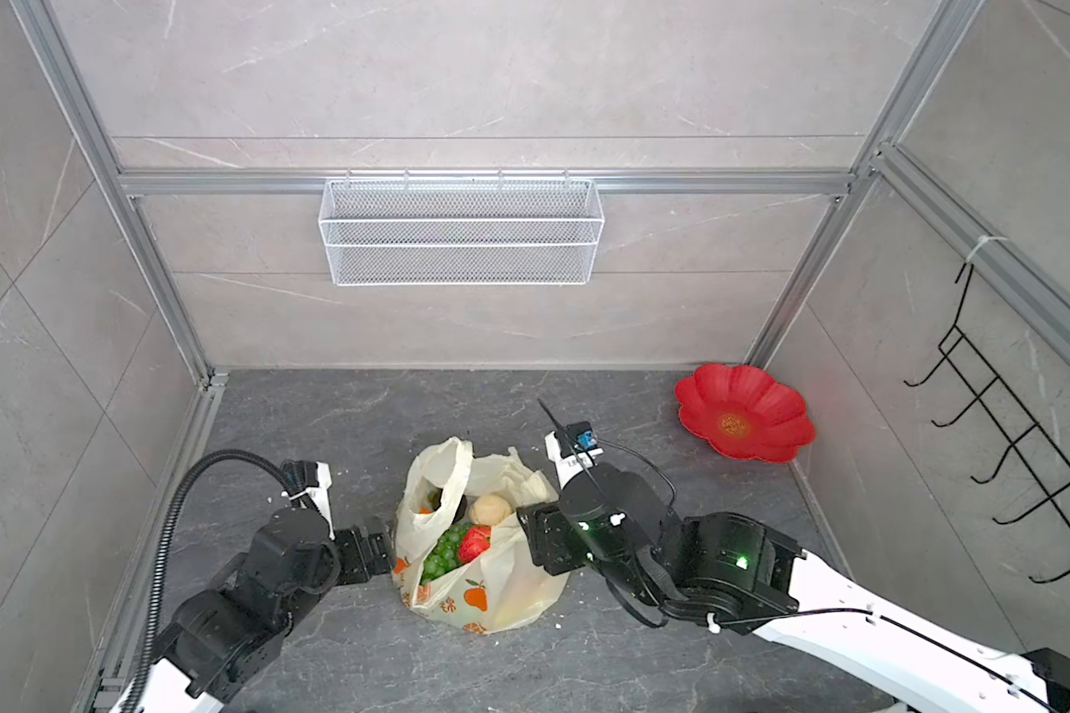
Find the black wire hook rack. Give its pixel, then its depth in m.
(1033, 448), 0.684 m
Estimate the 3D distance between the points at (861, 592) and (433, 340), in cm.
90.5
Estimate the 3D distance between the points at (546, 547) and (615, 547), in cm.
11.3
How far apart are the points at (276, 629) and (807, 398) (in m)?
1.06
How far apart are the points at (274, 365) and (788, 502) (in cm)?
104.7
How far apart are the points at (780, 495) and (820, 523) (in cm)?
10.0
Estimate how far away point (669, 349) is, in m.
1.23
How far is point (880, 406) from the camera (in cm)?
93.6
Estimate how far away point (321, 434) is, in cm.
112.2
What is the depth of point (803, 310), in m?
1.11
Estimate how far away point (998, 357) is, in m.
0.73
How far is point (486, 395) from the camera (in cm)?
119.0
